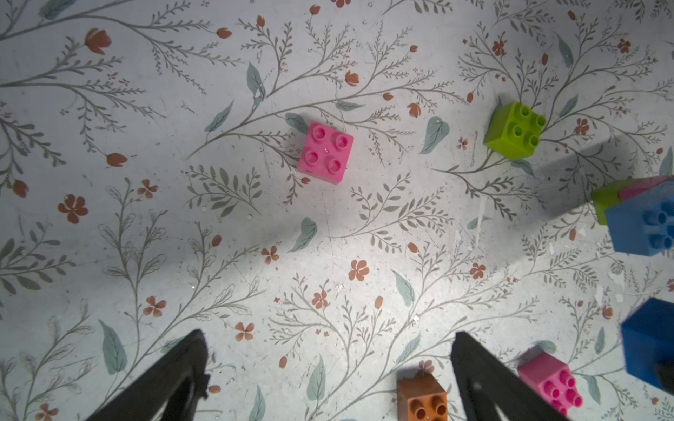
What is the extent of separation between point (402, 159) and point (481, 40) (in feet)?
0.400

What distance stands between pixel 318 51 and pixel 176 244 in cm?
16.9

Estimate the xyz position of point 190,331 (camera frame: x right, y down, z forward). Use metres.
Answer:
(-0.103, 0.079, 0.165)

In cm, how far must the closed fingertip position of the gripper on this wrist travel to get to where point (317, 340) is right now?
9.6

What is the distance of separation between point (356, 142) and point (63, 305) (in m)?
0.224

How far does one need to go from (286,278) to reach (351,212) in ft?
0.222

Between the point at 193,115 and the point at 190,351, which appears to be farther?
the point at 193,115

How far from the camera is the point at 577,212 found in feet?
0.718

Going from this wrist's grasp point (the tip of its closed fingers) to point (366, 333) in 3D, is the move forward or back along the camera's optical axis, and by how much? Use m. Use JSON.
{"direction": "forward", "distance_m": 0.091}

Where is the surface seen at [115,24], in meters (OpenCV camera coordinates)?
(-0.150, -0.118, 0.159)

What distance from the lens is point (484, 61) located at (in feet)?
0.670

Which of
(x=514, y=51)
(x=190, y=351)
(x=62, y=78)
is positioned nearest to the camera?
(x=190, y=351)

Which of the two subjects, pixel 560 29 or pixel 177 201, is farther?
pixel 560 29

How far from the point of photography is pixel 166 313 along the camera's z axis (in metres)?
0.163

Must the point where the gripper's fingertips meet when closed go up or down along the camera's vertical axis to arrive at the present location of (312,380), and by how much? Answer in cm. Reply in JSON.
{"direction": "down", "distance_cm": 7.0}

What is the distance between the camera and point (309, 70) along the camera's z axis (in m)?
0.180

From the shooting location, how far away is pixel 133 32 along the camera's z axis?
161mm

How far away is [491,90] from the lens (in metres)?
0.205

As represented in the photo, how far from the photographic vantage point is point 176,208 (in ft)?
0.540

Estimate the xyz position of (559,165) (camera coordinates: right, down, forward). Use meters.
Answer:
(0.204, -0.040, 0.216)

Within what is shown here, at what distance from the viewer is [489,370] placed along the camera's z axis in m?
0.075

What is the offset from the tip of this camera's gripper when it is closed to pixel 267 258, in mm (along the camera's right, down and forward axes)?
(-51, -18, 79)

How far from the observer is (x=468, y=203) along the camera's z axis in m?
0.201

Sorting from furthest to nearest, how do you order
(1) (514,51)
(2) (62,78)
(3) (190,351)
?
(1) (514,51) → (2) (62,78) → (3) (190,351)

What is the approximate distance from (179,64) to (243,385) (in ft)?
0.717

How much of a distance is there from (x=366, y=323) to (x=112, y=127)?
0.223 m
